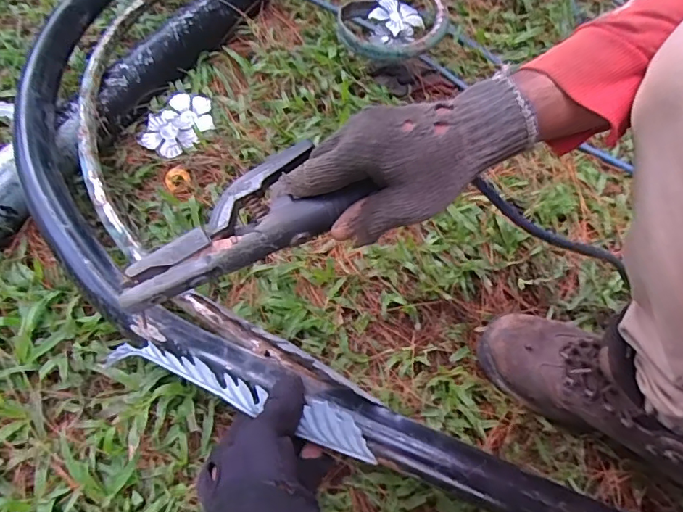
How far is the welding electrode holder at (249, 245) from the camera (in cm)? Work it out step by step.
Endpoints: (119, 303), (377, 186)
True size ≈ 22.4 cm
Apparent size = √((377 − 119)² + (303 − 186)²) = 283 px
Focal length ≈ 500 px
Distance from the camera = focal length × true size / apparent size = 500 × 22.4 / 283 = 39.6 cm
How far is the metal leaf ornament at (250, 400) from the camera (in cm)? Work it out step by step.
Endpoints: (106, 357), (375, 458)
True size ≈ 25.3 cm
Apparent size = √((375 − 106)² + (458 − 357)²) = 287 px
Distance from the camera = focal length × true size / apparent size = 500 × 25.3 / 287 = 44.1 cm
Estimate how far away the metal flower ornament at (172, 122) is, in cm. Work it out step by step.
Endpoints: (146, 148), (209, 98)
True size ≈ 11.6 cm
Apparent size = √((209 − 146)² + (148 − 98)²) = 80 px
Distance from the camera = focal length × true size / apparent size = 500 × 11.6 / 80 = 72.5 cm
